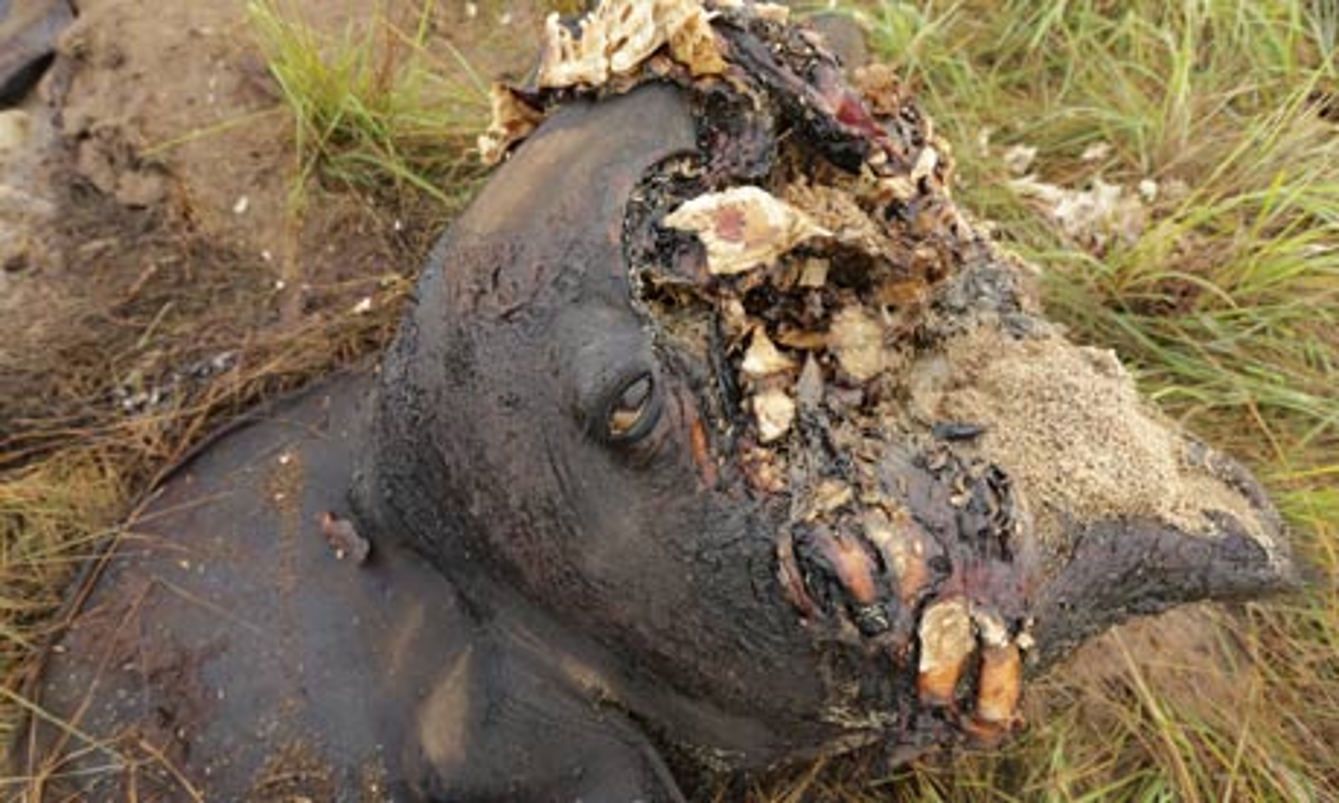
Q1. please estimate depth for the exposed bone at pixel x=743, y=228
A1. About 2.02 metres.

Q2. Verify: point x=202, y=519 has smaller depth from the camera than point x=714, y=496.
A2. nope

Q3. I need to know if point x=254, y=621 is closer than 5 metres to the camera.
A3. yep

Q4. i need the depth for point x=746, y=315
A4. The camera is 2.08 metres from point x=746, y=315.

